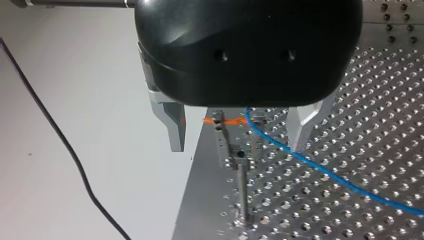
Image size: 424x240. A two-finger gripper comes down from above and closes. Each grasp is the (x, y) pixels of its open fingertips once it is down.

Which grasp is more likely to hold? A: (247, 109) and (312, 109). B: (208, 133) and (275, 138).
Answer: B

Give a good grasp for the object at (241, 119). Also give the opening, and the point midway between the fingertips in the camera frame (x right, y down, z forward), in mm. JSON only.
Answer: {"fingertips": [[228, 174], [251, 113]], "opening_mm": 54, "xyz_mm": [18, 9, 215]}

